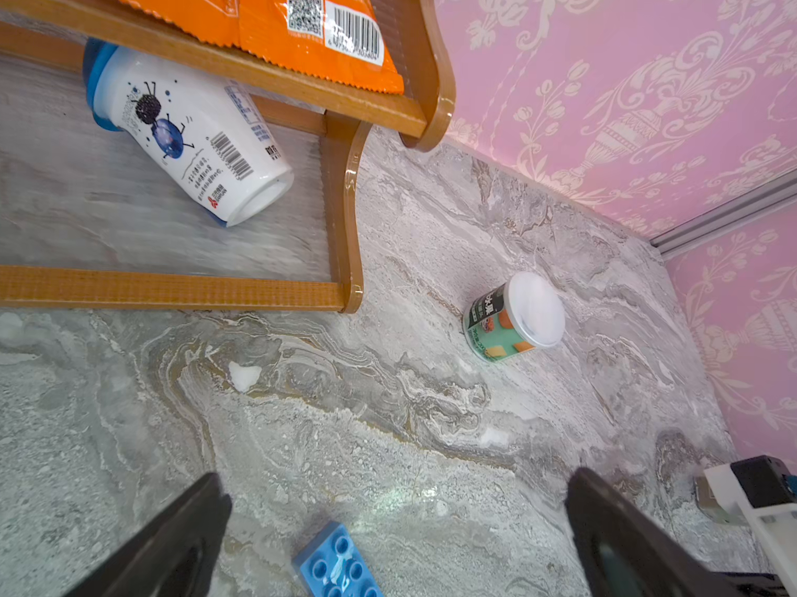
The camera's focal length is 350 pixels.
### fingers to the rack near [118, 288] how far
Measure in meters.
That's about 0.204m.

### How far forward is the tub near [514, 317], measured from the fingertips along where the gripper points (meters)?
It's 0.195m.

### left or right for the tub near [514, 317]
Should be right.

